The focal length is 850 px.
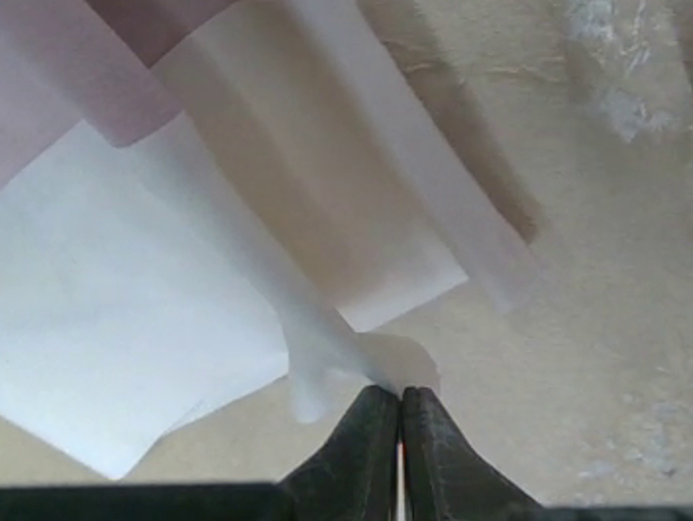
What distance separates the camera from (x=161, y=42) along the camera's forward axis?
15.7cm

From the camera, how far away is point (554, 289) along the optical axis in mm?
183

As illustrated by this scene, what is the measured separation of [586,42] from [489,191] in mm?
37

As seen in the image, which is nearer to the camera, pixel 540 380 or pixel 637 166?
pixel 637 166

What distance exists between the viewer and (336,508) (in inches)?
3.43

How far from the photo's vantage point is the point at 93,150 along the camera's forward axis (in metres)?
0.175

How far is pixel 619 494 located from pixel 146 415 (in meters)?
0.125

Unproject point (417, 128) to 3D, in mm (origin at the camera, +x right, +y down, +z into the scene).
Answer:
(14, -25, 162)

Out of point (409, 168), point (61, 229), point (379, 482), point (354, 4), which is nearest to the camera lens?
point (379, 482)

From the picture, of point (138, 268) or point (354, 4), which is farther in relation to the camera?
point (138, 268)

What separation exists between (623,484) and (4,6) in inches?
7.16

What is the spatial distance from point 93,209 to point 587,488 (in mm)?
143

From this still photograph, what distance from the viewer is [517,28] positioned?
0.145 metres

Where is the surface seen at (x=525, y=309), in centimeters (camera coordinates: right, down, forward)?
(4.0, 1.1, 18.8)

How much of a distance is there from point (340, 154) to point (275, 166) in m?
0.014

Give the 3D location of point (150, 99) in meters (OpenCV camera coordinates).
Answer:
(-0.036, -0.030, 0.158)

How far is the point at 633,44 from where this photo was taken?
5.65 inches

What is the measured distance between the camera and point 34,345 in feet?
0.699

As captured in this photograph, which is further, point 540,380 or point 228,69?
point 540,380

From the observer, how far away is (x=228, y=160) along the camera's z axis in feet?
0.562

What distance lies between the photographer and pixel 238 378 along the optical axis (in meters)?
0.210

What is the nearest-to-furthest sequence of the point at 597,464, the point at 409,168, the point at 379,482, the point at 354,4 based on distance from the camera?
the point at 379,482
the point at 354,4
the point at 409,168
the point at 597,464

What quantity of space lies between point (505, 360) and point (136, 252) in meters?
0.086
